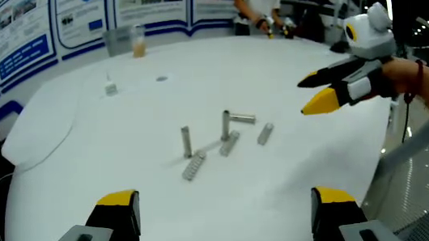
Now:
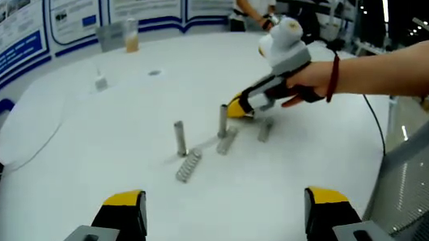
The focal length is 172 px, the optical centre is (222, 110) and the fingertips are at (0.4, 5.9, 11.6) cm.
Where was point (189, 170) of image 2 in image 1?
[194, 170]
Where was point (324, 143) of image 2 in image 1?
[321, 145]
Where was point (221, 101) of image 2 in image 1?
[223, 107]
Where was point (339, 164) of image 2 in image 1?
[335, 165]
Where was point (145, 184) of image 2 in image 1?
[148, 184]
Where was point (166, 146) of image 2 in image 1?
[172, 148]
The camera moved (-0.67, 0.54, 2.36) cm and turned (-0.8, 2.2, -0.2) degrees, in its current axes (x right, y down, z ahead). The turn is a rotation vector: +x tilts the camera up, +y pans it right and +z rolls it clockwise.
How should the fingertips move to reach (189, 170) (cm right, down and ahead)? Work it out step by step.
In image 1: (194, 170)
Lens distortion: small
Without the rotation = (194, 170) rotated by (0.8, -2.2, 0.2) degrees = (187, 168)
Disparity in x = 187 − 189 = -2 px, too small to triangulate
Estimated depth ≈ 21.7 cm
Right of the camera ≈ -4.4 cm
Down from the camera ≈ 8.0 cm
From the fingertips = (right, down, depth) − fingertips = (-4.4, 8.0, 21.7) − (0.4, 5.9, 11.6) = (-4.8, 2.1, 10.1) cm
Between the fingers? no
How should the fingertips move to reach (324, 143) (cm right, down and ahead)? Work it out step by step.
In image 1: (321, 145)
Lens distortion: too large to triangulate
Estimated depth ≈ 26.8 cm
Right of the camera ≈ 18.7 cm
Down from the camera ≈ 6.0 cm
From the fingertips = (right, down, depth) − fingertips = (18.7, 6.0, 26.8) − (0.4, 5.9, 11.6) = (18.3, 0.1, 15.2) cm
Between the fingers? no
